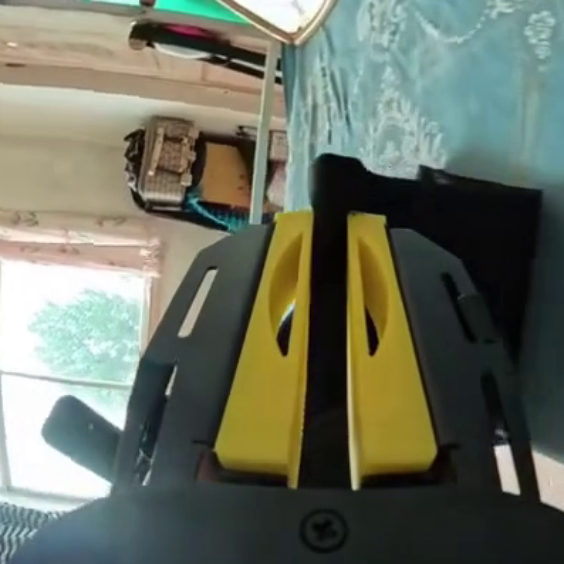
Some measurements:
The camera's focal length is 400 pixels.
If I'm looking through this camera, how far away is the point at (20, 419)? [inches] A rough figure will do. 151 inches.
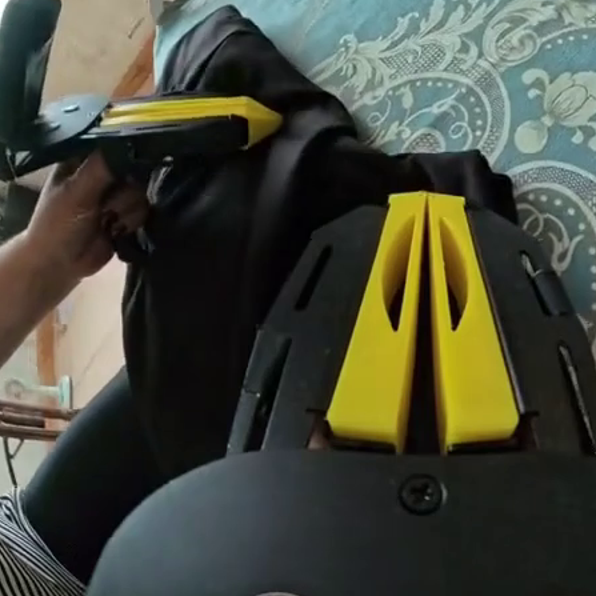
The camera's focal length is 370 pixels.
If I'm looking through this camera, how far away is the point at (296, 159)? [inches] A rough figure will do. 9 inches.
